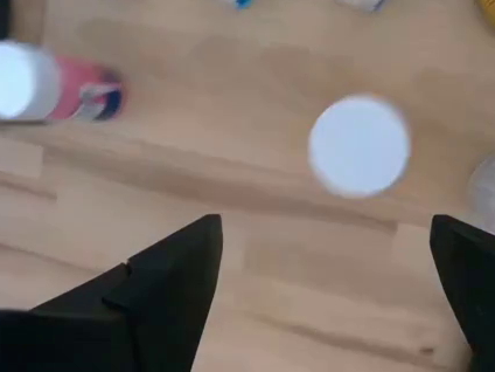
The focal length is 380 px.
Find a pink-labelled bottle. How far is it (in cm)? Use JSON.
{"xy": [34, 85], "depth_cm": 18.9}
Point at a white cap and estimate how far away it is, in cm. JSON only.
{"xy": [358, 145], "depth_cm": 17.2}
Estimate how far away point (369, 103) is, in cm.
17.0
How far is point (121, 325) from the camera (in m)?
0.056
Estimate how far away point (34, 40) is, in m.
0.275
